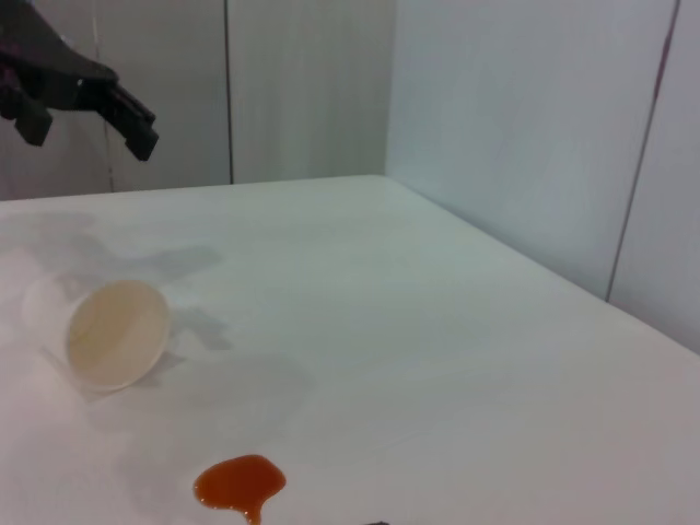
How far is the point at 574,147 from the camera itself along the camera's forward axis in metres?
0.641

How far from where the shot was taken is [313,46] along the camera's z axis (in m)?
1.453

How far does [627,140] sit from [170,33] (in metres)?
1.505

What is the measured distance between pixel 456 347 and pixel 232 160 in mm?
1605

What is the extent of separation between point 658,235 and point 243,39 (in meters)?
1.450

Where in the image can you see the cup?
(102, 331)

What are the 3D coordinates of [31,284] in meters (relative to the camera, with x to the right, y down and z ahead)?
(-0.275, 0.017, 0.563)

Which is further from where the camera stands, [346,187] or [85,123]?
[85,123]

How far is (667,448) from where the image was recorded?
425mm

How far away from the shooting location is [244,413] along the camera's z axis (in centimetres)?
42.4

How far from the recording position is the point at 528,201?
0.711 metres

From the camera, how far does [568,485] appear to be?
386mm

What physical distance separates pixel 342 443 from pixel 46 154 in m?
1.689

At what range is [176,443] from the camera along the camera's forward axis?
39.3cm

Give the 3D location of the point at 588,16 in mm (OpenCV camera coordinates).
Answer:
(209, -224, 604)

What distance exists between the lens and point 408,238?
2.428ft

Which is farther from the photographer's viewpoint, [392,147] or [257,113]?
[257,113]

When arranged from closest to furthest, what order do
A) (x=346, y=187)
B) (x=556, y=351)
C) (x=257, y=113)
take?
(x=556, y=351), (x=346, y=187), (x=257, y=113)
